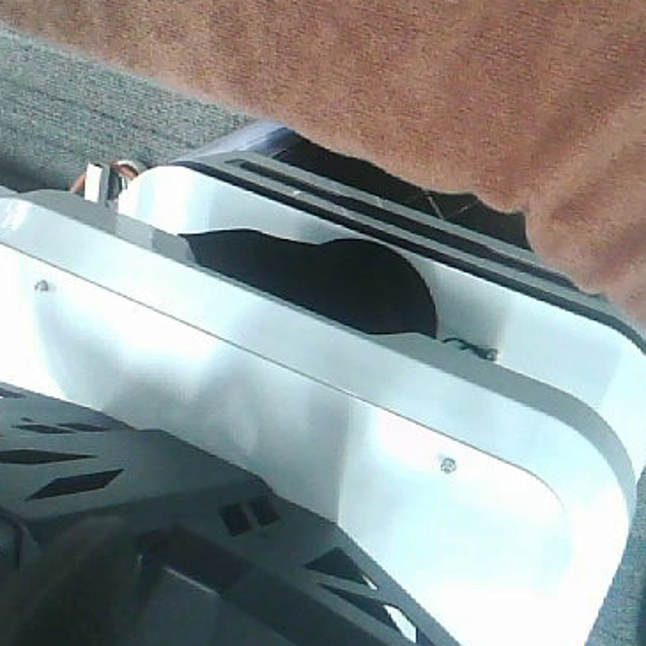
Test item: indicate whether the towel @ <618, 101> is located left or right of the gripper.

Going by the photo, right.

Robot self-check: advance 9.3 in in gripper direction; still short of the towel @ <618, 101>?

no

